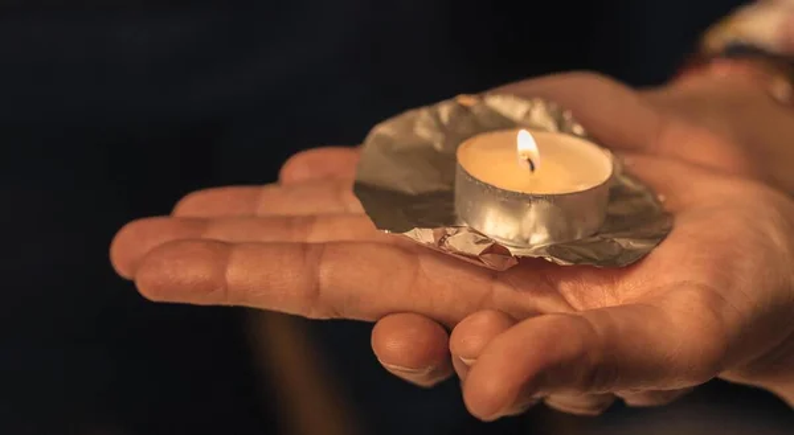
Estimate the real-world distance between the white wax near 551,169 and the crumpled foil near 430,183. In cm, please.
3.0

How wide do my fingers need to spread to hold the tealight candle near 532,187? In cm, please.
3.7

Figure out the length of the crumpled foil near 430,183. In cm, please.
7.8

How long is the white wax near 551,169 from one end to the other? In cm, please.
3.8

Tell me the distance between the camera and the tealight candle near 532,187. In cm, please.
29.6

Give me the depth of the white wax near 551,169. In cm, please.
30.1

